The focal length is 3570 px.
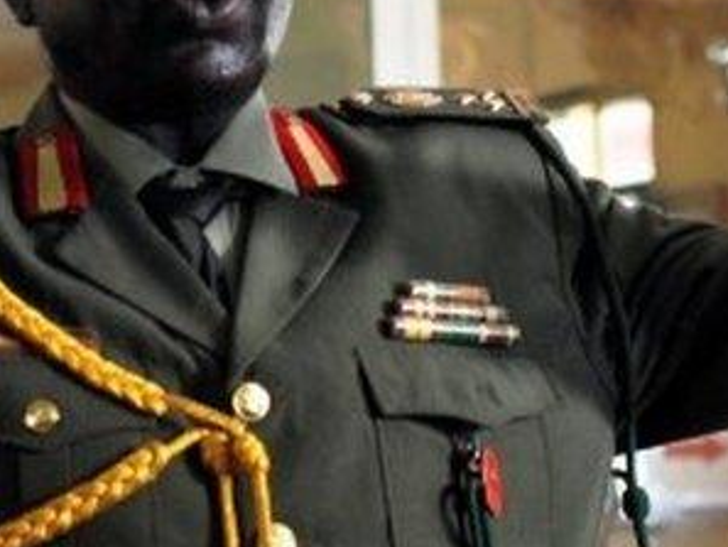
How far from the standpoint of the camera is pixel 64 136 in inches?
71.1

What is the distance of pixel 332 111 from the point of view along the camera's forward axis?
1.89 meters

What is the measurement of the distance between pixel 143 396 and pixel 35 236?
0.13m

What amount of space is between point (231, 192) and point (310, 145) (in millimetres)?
64

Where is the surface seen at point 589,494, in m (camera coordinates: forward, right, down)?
(1.77, 0.11, 0.11)

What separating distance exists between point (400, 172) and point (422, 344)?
0.41ft

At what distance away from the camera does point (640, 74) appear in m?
7.08

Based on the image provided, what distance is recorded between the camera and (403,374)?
1.73m

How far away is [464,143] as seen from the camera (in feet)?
6.11

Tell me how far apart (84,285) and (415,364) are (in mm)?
167

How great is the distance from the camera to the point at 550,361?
5.82 ft

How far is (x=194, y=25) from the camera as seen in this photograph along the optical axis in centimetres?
170

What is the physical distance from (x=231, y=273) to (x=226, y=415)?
10 centimetres

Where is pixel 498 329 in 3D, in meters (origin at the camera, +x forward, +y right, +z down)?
(1.77, 0.07, 0.03)

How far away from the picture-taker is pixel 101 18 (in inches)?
68.4

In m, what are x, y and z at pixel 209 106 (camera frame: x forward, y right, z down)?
(1.75, -0.08, -0.08)

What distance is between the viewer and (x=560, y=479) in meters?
1.75

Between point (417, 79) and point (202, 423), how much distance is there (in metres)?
5.06
